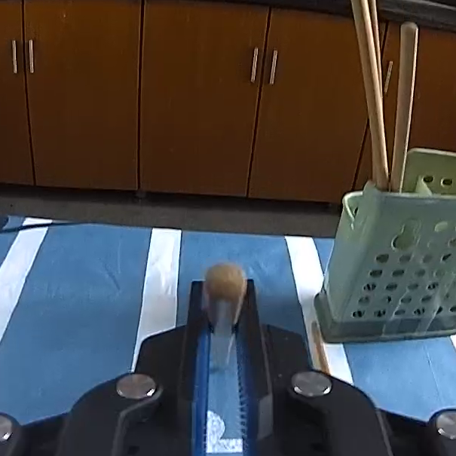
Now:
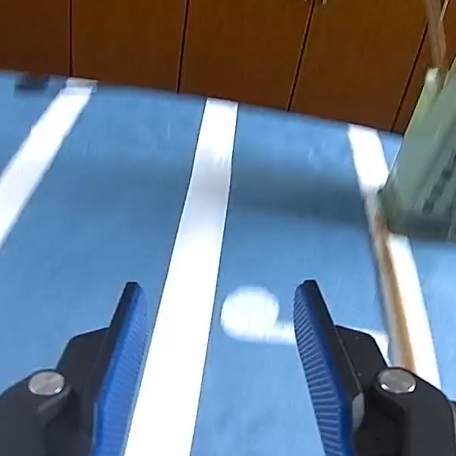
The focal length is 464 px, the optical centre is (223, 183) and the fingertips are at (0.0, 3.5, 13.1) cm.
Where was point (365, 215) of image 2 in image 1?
[303, 323]
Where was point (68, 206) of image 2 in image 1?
[36, 346]
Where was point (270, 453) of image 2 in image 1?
out of view
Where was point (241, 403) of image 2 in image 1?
out of view
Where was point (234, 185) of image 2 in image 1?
[181, 308]
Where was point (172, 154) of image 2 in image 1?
[123, 286]
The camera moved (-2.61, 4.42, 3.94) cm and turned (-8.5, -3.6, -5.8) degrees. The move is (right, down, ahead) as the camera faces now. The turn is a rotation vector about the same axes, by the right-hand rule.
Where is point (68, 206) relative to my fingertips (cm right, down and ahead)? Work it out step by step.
Same point in image 1: (36, 346)
Lens distortion: too large to triangulate
Estimated depth ≈ 29.1 cm
Right of the camera ≈ -10.1 cm
Down from the camera ≈ 1.6 cm
Offset = (right, down, depth) − fingertips = (-10.1, 1.6, 29.1) − (0.0, 3.5, 13.1) = (-10.1, -1.9, 16.0) cm
Would closing now pinch that exact spot? no
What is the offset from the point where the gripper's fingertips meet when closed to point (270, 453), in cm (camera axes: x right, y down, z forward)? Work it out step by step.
Same point in image 1: out of view, so can't triangulate
Estimated depth ≈ 18.6 cm
Right of the camera ≈ 2.2 cm
Down from the camera ≈ 12.4 cm
Offset = (right, down, depth) − fingertips = (2.2, 12.4, 18.6) − (0.0, 3.5, 13.1) = (2.2, 8.9, 5.5) cm
Would closing now pinch that exact spot? no
